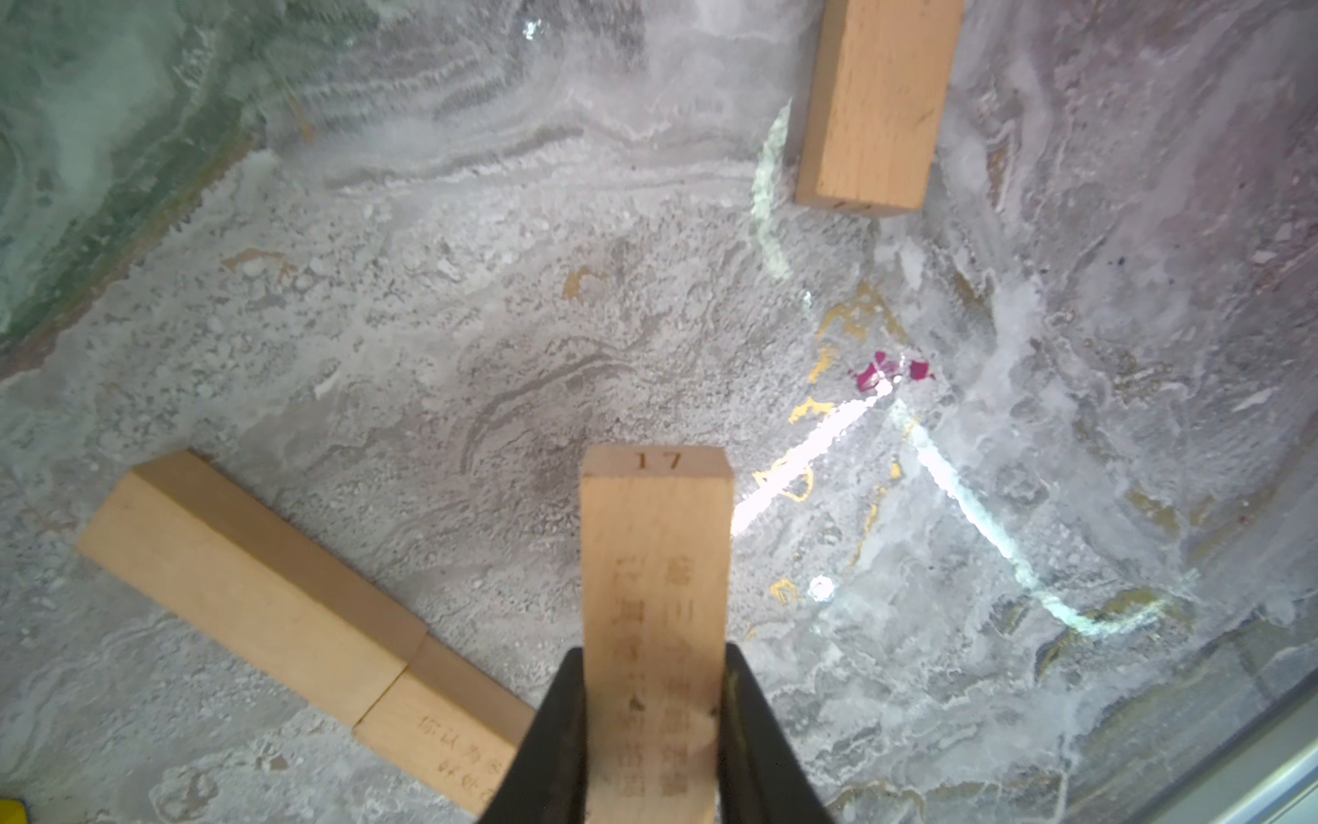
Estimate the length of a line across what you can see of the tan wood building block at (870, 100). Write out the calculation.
Physical size ≈ 2.7 cm
Opposite edges: (811, 91), (942, 112)
Size in the image = sqrt((942 - 811)^2 + (112 - 91)^2) = 133 px
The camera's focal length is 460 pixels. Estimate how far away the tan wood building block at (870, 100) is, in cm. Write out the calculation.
Distance = focal length * physical size / size in the image = 460 * 2.7 / 133 = 9.3 cm
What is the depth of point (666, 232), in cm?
11.2
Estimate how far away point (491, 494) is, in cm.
12.4
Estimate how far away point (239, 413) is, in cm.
11.5
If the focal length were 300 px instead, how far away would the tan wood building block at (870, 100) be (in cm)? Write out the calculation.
Distance = focal length * physical size / size in the image = 300 * 2.7 / 133 = 6.1 cm
